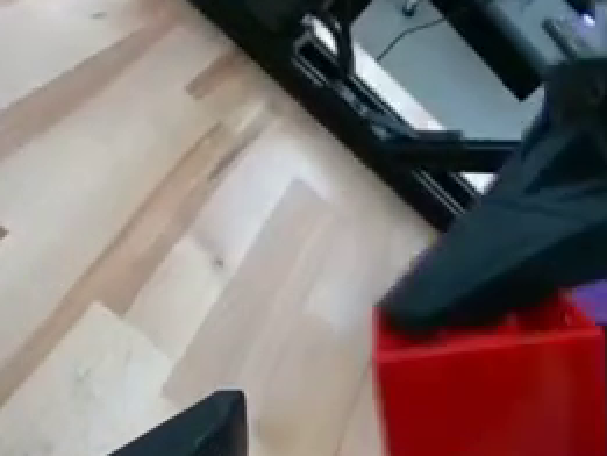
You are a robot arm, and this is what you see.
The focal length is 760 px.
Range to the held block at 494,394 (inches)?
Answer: 4.1 inches
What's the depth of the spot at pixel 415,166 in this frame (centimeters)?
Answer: 57.5 centimeters
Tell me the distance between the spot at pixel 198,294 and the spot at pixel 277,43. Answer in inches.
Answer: 9.8 inches
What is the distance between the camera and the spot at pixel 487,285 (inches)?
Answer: 4.4 inches
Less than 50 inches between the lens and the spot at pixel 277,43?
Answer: Yes
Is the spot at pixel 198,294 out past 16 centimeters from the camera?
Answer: Yes
